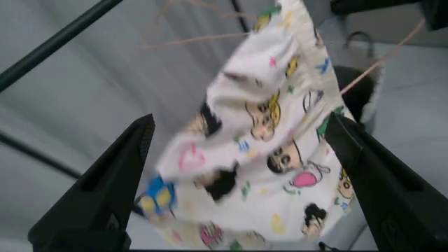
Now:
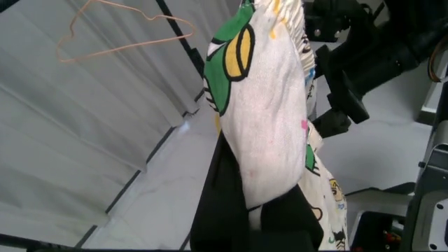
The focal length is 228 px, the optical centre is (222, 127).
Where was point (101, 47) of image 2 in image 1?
[175, 39]
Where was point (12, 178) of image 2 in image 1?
[93, 142]
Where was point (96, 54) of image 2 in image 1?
[170, 45]
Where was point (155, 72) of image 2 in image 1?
[218, 66]
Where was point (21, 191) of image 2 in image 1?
[98, 153]
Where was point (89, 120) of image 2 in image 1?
[156, 102]
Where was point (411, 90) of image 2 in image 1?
out of view
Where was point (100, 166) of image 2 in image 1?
[158, 144]
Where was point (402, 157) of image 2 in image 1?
out of view
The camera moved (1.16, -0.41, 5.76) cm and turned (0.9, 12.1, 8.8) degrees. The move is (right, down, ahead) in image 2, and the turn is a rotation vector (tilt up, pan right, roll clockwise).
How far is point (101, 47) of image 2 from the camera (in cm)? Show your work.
Match in image 1: (175, 39)
Lens distortion: small
Without the rotation = (175, 39) rotated by (-0.9, -12.1, -8.8) degrees = (108, 49)
Shift in x = 108 - 101 = 7 px, too small to triangulate
Depth by eye ≈ 116.3 cm
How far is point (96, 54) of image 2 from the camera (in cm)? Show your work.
Match in image 1: (170, 45)
Lens distortion: small
Without the rotation = (170, 45) rotated by (-0.9, -12.1, -8.8) degrees = (104, 56)
Shift in x = 104 - 96 = 8 px, too small to triangulate
Depth by eye ≈ 114.5 cm
